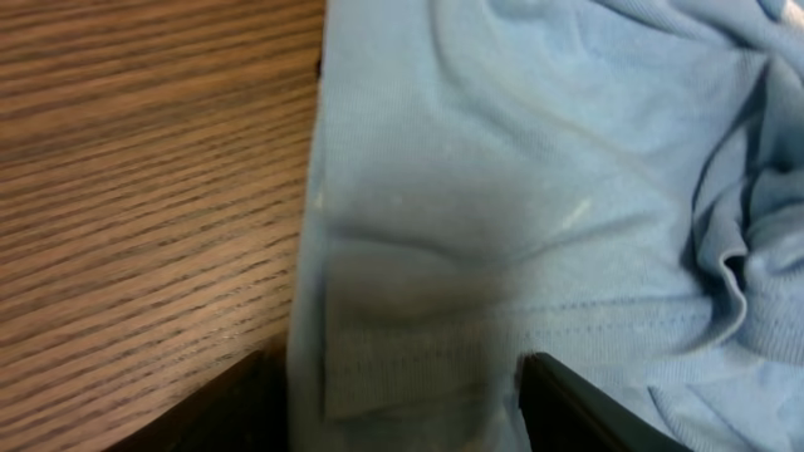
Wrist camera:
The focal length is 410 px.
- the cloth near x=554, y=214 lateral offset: Right: 3.9 centimetres.
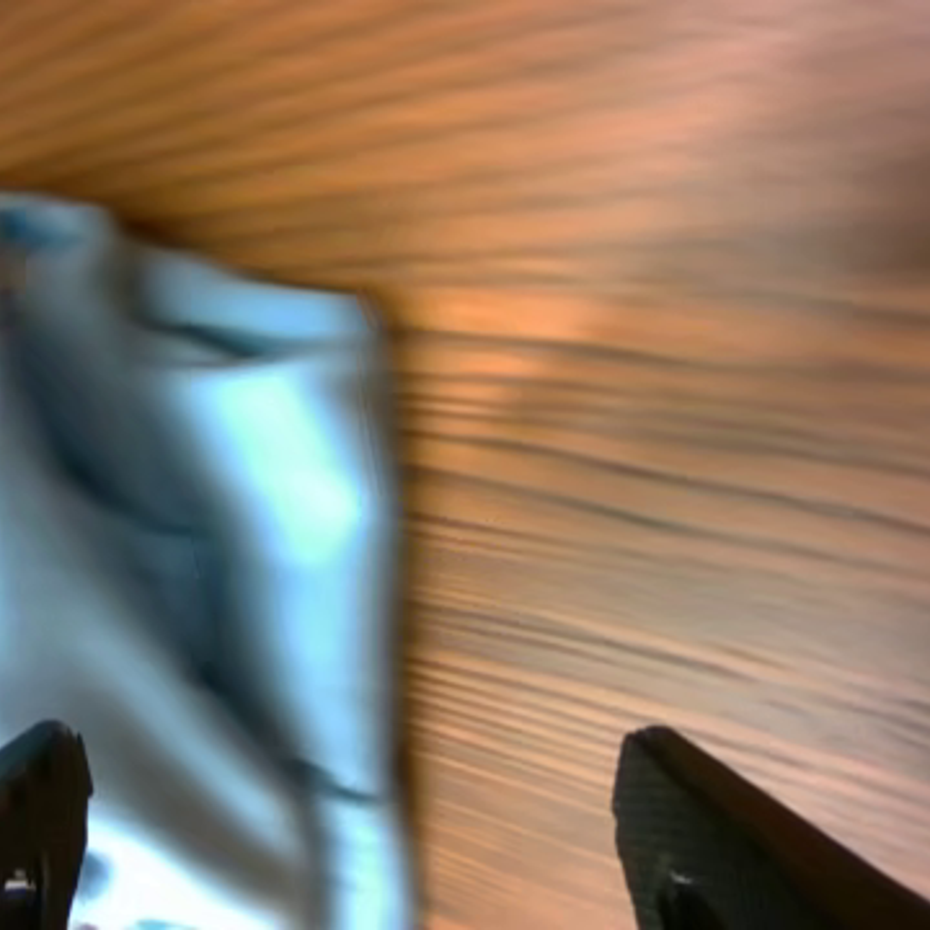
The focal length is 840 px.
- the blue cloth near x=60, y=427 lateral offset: Left: 6.2 centimetres.
